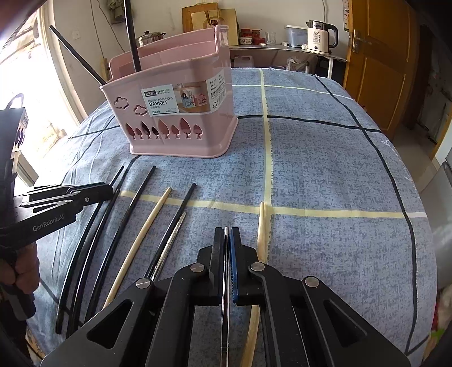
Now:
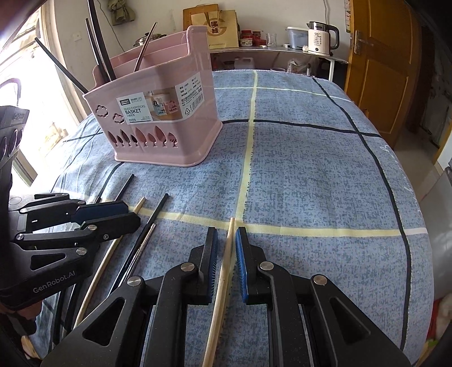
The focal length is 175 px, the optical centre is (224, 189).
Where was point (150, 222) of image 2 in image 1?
[180, 210]
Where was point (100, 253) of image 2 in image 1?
[125, 247]
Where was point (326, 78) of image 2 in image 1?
[326, 76]
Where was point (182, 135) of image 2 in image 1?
[208, 127]
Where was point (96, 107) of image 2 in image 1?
[115, 99]
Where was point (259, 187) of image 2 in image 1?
[282, 175]
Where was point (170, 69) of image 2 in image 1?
[202, 64]
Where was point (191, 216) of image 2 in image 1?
[223, 203]
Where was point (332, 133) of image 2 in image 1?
[338, 129]
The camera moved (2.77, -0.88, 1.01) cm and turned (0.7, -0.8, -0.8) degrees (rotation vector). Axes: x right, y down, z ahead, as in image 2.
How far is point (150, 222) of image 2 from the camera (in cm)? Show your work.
In image 1: (180, 210)
Lens distortion: too large to triangulate
Depth ≈ 14.2 cm
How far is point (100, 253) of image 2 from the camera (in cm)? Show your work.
In image 1: (125, 247)
Lens distortion: too large to triangulate
Depth ≈ 12.6 cm
